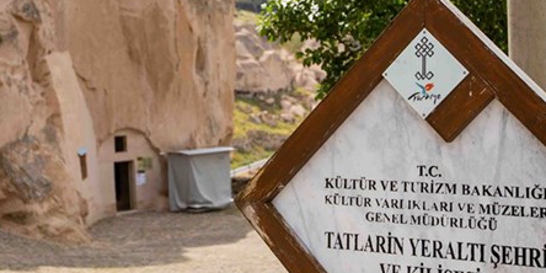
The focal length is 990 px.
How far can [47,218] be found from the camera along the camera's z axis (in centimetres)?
2143

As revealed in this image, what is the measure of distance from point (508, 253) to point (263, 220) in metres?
1.09

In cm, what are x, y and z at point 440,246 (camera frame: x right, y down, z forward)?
(67, 44, 406)

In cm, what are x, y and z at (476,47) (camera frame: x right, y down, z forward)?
(80, -35, 399)

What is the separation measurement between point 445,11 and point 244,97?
219ft

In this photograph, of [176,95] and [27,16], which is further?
[176,95]

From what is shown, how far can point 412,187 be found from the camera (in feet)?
13.6

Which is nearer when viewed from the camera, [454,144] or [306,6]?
[454,144]

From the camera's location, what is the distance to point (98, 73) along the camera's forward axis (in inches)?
1186

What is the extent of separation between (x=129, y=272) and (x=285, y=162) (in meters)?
14.0

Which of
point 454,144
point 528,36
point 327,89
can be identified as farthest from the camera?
point 327,89

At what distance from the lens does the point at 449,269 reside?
4.05 metres

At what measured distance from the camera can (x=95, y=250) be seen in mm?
21193

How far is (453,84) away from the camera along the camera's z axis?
4.02 m

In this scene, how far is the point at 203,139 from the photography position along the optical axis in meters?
34.9

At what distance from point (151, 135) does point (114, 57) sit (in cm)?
296

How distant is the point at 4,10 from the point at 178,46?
37.9 feet

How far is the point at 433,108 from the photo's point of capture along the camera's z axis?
4.06 m

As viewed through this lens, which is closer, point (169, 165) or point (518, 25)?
point (518, 25)

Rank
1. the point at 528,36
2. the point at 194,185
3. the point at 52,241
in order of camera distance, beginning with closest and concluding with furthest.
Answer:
the point at 528,36 < the point at 52,241 < the point at 194,185

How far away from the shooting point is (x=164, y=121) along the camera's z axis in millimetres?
32628

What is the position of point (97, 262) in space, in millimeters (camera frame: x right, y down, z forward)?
(-3398, 2448, 19048)

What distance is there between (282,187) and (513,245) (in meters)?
1.05
